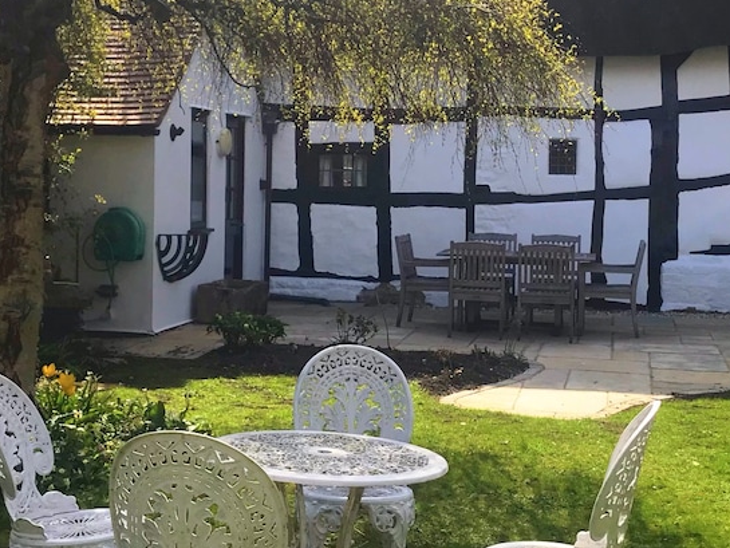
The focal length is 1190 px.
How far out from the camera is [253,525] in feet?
9.32

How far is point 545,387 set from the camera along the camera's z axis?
28.4 feet

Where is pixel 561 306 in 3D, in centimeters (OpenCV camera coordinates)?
(180, 29, 1094)

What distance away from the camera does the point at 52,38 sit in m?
5.86

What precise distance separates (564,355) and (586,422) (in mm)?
2752

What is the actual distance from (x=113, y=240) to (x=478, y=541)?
593 centimetres

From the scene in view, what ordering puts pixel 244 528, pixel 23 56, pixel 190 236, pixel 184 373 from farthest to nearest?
pixel 190 236, pixel 184 373, pixel 23 56, pixel 244 528

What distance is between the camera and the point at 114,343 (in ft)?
33.2

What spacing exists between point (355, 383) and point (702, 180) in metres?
8.88

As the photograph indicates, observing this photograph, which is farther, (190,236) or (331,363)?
(190,236)

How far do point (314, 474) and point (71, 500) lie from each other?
43.6 inches

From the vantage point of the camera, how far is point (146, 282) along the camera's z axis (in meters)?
10.6

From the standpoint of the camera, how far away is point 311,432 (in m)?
4.34

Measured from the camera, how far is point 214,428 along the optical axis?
6.84 metres

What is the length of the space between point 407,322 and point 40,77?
655cm

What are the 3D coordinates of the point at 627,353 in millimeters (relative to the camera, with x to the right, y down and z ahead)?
(2263, 680, 10323)

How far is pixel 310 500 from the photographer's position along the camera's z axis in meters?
4.31

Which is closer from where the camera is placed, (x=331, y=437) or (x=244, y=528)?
(x=244, y=528)

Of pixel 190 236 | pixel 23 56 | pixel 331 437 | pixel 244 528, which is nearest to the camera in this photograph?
pixel 244 528

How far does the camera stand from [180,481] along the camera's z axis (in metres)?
2.86

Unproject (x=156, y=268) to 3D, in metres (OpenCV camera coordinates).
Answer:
(-1.86, -0.05, 10.60)

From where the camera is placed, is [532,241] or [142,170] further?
[532,241]

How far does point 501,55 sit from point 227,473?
139 inches
